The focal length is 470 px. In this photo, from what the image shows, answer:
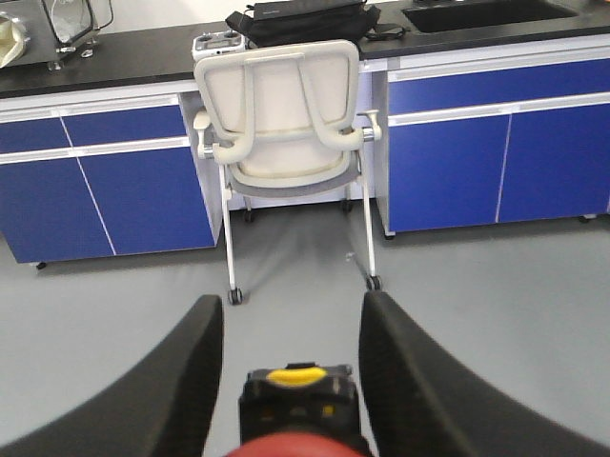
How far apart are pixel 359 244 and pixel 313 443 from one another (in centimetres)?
179.0

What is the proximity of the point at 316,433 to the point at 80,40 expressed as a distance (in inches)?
78.35

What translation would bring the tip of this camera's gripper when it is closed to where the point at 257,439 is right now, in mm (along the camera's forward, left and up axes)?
(-32, 7, -13)

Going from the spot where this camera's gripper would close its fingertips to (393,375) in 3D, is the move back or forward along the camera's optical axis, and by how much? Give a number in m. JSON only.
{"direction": "back", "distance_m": 0.028}

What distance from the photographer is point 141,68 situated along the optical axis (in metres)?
1.54

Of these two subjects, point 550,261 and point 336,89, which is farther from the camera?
point 550,261

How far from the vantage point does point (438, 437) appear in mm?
68

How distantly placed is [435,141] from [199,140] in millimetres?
769

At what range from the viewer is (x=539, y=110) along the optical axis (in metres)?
1.51

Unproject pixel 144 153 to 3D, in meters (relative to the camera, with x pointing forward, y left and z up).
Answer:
(1.605, 0.507, 0.185)

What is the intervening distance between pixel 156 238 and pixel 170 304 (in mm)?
273

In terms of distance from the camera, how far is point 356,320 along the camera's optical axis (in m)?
1.52

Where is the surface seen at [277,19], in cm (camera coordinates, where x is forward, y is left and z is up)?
(135.3, 4.6, 54.1)

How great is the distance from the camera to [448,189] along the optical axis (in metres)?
1.67

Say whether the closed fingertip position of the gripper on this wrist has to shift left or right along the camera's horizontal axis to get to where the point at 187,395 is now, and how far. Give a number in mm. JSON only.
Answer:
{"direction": "left", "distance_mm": 18}

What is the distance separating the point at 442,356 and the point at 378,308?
21 millimetres

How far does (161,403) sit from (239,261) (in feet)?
5.92

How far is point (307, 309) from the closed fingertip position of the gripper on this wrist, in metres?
1.50

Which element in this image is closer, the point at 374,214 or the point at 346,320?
the point at 346,320

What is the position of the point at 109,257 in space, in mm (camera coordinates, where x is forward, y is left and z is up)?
(1959, 763, -205)

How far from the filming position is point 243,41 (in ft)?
4.84

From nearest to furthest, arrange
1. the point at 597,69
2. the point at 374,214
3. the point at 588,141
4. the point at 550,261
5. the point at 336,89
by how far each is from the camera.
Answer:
the point at 336,89 < the point at 597,69 < the point at 588,141 < the point at 550,261 < the point at 374,214

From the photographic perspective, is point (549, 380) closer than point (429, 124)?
Yes

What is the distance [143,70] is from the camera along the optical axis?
4.953 feet

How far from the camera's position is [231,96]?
4.208 ft

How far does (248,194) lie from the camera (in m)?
1.51

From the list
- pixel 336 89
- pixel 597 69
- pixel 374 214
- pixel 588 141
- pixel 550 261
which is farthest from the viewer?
pixel 374 214
